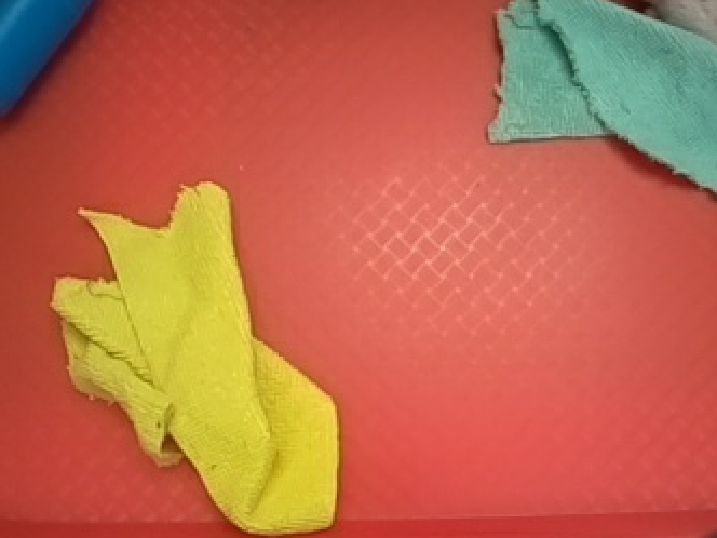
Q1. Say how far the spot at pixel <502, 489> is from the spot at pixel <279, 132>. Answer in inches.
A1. 7.1 in.

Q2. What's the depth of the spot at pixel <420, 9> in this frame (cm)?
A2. 33.5 cm.

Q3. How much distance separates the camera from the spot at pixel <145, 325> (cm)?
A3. 29.8 cm.

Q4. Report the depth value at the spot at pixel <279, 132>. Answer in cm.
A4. 32.4 cm.

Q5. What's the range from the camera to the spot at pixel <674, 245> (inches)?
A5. 12.0 in.

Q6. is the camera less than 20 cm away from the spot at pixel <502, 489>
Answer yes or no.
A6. No.

